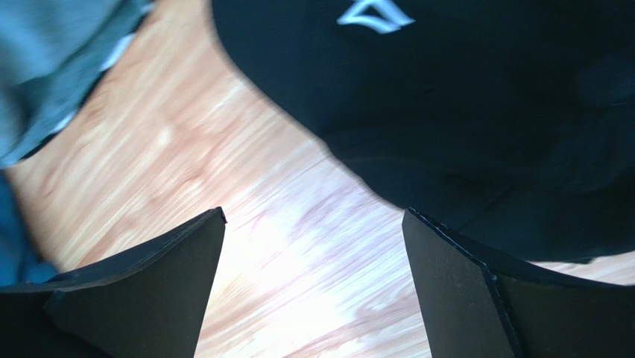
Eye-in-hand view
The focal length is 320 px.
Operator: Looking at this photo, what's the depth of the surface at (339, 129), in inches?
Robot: ~8.6 in
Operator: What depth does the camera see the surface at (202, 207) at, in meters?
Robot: ~0.287 m
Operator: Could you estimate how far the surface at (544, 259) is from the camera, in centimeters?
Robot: ~19.6 cm
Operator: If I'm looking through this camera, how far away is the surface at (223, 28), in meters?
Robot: ~0.230 m
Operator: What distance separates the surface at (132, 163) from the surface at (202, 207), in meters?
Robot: ~0.085 m
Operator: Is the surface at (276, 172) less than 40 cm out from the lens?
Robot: Yes
